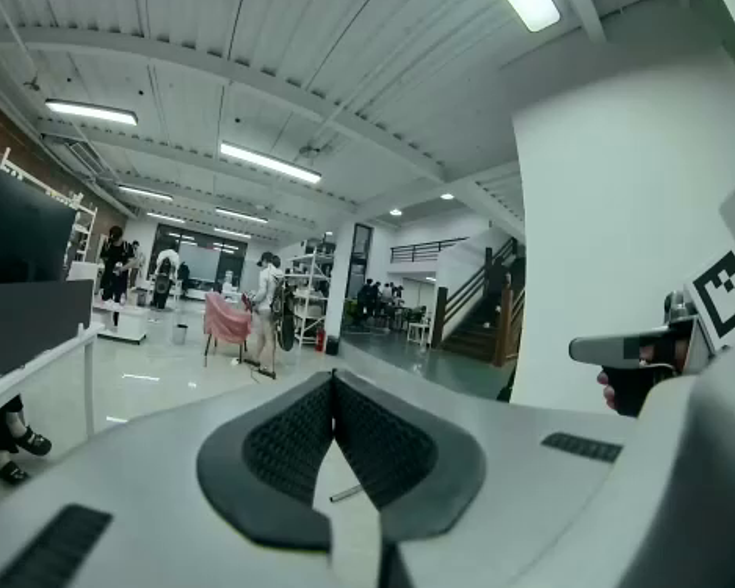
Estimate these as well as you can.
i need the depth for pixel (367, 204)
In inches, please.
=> 161.1 inches
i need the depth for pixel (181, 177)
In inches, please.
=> 133.3 inches
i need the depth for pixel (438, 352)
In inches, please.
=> 182.2 inches
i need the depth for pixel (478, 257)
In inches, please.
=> 235.6 inches
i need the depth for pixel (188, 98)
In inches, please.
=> 58.1 inches
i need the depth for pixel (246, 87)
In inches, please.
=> 50.4 inches
